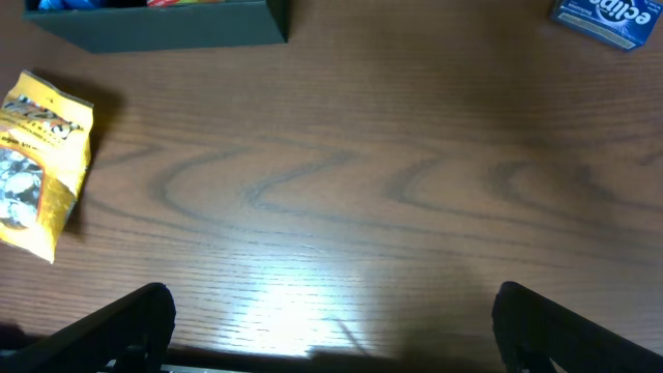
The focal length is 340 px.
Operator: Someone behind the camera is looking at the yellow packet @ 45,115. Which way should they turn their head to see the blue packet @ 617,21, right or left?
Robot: Right.
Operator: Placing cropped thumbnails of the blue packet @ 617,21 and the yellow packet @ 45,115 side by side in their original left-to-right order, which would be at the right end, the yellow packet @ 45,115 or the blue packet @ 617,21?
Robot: The blue packet.
